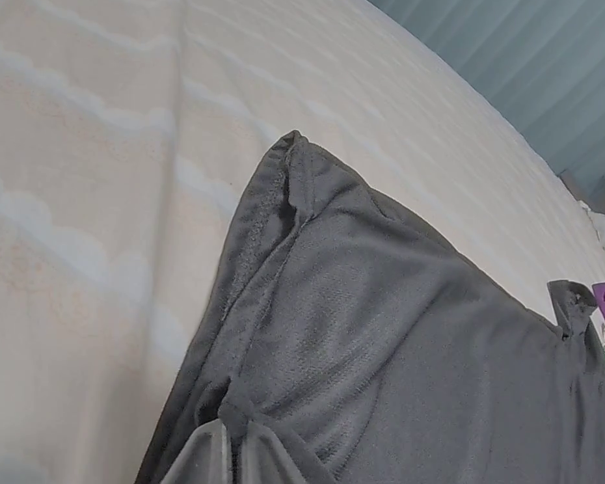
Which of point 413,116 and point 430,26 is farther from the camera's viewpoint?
point 430,26

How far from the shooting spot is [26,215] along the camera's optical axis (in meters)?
0.104

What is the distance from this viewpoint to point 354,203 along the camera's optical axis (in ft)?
0.685

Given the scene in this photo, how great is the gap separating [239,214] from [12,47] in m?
0.179

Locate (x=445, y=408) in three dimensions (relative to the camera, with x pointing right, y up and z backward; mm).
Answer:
(85, -93, -179)

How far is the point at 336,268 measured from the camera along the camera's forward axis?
0.174 m

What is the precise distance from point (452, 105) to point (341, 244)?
0.603m

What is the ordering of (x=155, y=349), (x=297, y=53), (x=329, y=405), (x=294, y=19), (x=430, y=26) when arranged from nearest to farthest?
(x=155, y=349), (x=329, y=405), (x=297, y=53), (x=294, y=19), (x=430, y=26)

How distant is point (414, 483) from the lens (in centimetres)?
14.1

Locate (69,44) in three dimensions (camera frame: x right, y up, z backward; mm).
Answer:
(-147, 135, -171)

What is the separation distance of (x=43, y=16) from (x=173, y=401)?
265 mm

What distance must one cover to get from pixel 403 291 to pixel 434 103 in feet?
1.546

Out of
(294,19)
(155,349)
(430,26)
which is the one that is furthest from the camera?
(430,26)

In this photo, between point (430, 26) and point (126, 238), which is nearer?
point (126, 238)

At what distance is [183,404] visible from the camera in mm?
105

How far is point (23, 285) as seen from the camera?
0.301ft

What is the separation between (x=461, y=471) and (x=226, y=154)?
0.224m

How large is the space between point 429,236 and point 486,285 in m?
0.075

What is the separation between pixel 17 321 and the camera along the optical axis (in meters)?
0.085

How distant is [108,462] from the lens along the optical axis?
0.080 m

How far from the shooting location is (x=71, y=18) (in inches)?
7.23

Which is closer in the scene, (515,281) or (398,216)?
(398,216)

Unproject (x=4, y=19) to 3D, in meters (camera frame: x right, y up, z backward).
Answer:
(-0.190, 0.156, -0.146)
